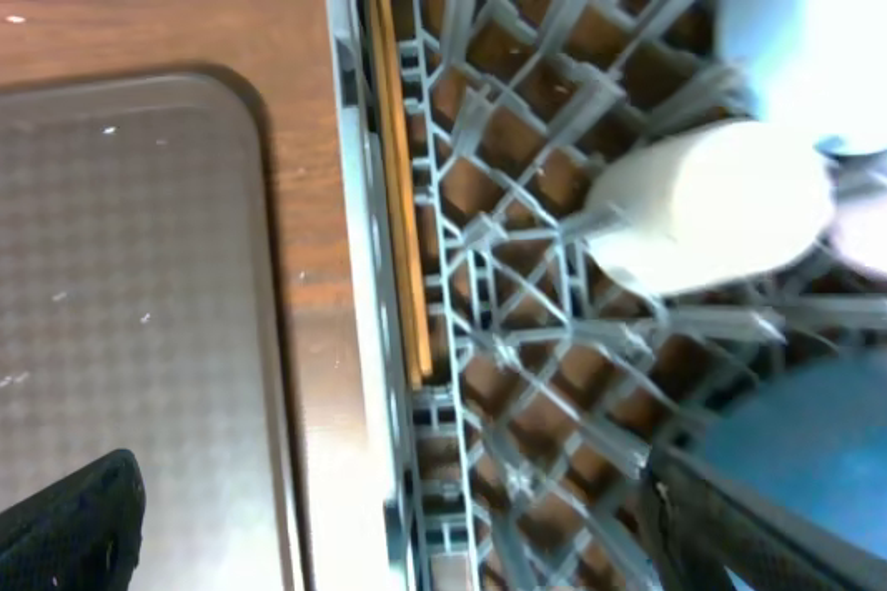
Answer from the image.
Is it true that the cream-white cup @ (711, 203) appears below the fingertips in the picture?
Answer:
no
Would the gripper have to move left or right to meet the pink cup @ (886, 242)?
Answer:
right
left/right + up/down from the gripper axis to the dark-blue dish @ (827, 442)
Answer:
17.6 cm to the right; 6.8 cm down
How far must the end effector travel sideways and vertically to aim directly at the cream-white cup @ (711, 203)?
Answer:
12.6 cm to the right; 1.8 cm up
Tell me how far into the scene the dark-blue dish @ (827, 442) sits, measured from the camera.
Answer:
approximately 21.1 cm
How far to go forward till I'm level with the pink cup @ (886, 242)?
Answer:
approximately 17.4 cm
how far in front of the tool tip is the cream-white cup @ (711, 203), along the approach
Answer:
approximately 13.1 cm
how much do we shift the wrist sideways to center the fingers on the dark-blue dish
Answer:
17.6 cm to the right
